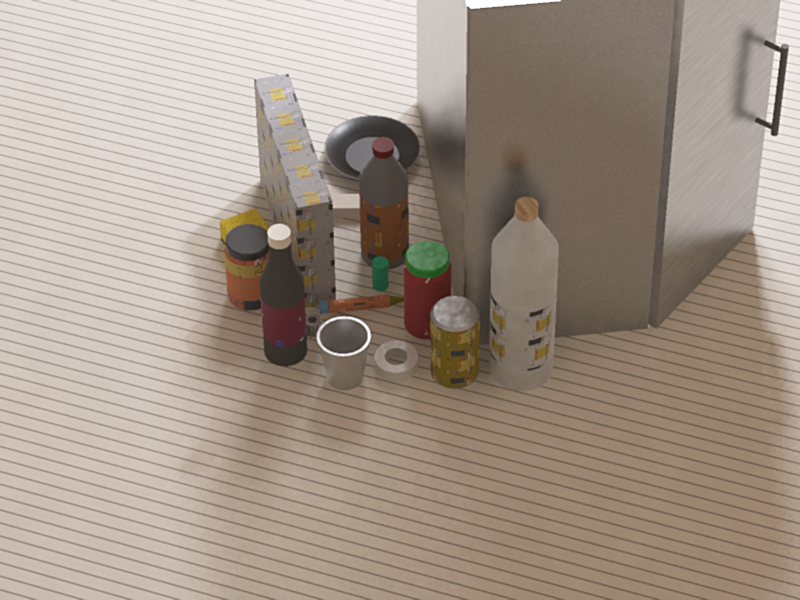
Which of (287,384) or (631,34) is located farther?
(287,384)

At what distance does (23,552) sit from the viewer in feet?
11.639

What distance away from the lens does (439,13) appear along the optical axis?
3689mm

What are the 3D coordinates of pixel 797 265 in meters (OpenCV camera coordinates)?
(0.566, -0.049, 3.896)

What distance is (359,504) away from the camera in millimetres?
3598

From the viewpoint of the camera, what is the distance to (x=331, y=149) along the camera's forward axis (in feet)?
13.279

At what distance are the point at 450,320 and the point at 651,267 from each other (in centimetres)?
29.1

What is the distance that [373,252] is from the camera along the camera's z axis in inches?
152.61

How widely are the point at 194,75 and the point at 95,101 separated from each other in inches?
6.22

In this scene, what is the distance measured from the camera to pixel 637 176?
3596 mm

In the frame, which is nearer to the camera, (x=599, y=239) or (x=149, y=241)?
(x=599, y=239)

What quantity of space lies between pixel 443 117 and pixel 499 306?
0.985 feet

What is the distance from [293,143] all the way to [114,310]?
0.348m

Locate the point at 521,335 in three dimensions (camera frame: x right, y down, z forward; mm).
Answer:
(162, 47, 3654)

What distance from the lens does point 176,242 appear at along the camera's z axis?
3.938 metres

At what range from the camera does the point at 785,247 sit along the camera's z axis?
392.1cm

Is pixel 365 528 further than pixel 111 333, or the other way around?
pixel 111 333
